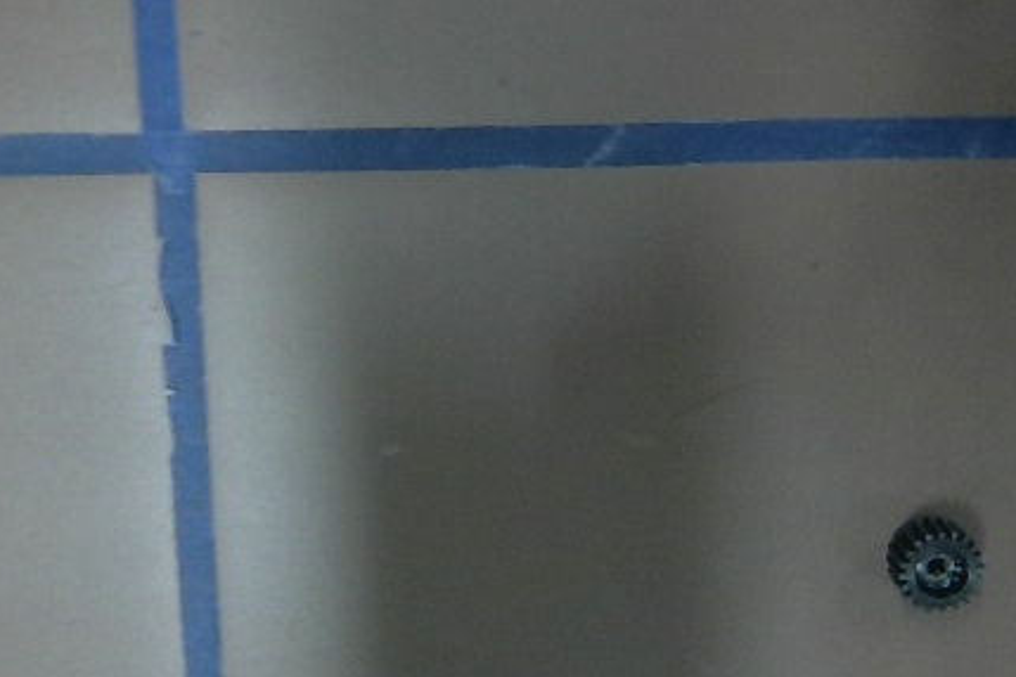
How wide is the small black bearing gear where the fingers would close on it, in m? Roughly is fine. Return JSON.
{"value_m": 0.03}
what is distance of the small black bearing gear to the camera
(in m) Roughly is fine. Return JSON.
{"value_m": 0.28}
